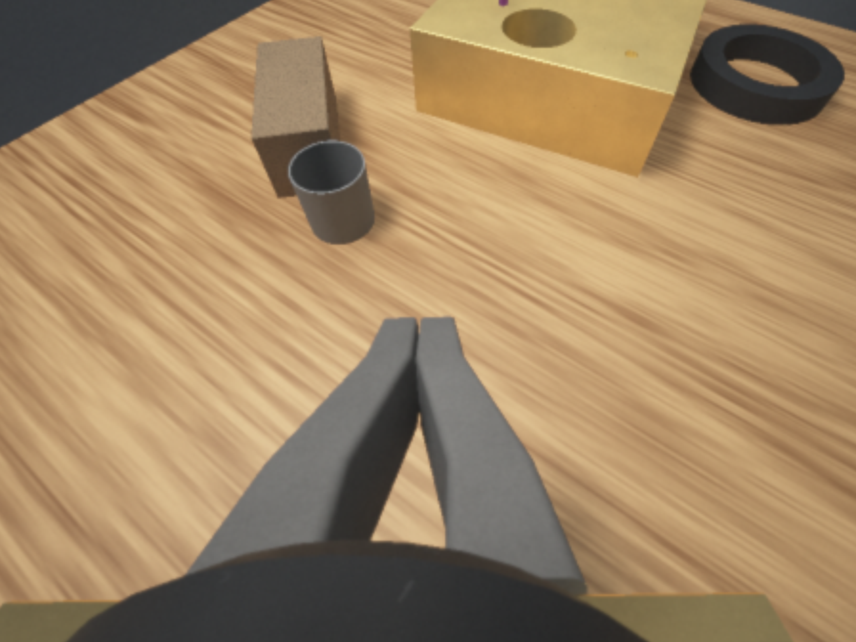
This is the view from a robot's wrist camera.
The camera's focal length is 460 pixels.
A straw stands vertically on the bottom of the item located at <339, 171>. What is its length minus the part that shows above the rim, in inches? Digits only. 1.8
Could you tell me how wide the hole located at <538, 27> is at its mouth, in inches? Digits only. 2.1
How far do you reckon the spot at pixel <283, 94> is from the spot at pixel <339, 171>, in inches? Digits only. 2.5
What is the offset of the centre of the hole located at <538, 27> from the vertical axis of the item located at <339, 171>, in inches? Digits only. 7.2
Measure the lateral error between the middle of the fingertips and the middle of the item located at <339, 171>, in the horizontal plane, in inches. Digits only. 7.0
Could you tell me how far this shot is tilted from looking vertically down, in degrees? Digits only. 29
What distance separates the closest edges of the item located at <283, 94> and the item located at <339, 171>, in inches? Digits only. 0.2
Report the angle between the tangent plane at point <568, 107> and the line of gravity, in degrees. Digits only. 0
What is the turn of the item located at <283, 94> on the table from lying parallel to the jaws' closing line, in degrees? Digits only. 80
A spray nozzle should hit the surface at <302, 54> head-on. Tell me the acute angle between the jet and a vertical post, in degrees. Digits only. 0
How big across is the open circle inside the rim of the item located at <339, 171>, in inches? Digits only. 1.7
